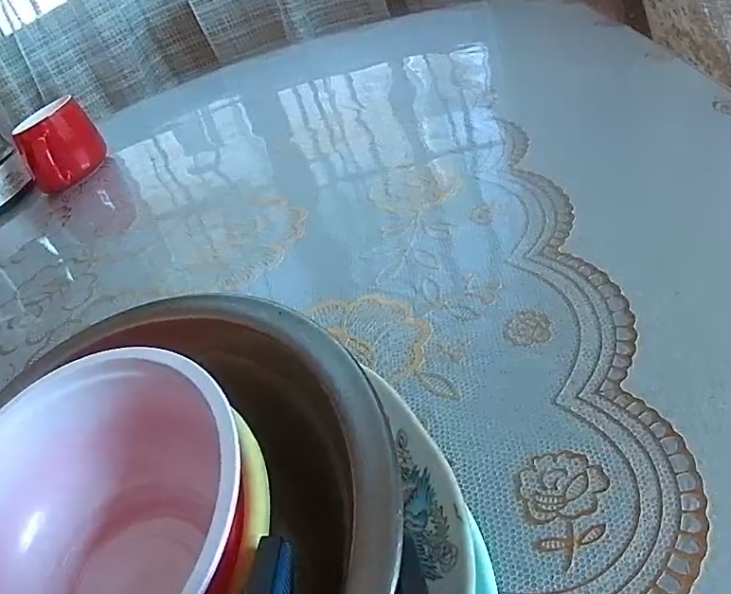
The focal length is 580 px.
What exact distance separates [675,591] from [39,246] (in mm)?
535

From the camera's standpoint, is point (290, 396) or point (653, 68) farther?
point (653, 68)

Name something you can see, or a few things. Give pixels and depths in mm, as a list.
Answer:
- white-lined red bowl (81, 514): 169 mm
- steel bowl (347, 458): 120 mm
- patterned plate (432, 505): 134 mm
- red mug (60, 142): 534 mm
- table (725, 353): 205 mm
- yellow bowl (257, 486): 120 mm

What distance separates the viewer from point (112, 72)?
95.9cm

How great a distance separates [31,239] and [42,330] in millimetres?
191

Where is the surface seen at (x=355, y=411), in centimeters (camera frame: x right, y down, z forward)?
(-0.2, 2.5, 12.7)

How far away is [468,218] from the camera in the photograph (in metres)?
0.317

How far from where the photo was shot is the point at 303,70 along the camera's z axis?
2.058 ft

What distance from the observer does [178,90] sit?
0.734 m

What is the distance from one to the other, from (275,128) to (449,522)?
17.27 inches

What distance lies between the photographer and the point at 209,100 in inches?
25.30

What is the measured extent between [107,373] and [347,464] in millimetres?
88

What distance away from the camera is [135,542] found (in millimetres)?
166

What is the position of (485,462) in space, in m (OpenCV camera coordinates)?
(0.043, 0.058, 0.199)

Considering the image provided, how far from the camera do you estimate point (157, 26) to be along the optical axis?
3.178ft

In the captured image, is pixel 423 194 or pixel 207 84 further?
pixel 207 84

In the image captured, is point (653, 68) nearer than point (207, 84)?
Yes

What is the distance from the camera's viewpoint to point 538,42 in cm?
53.0
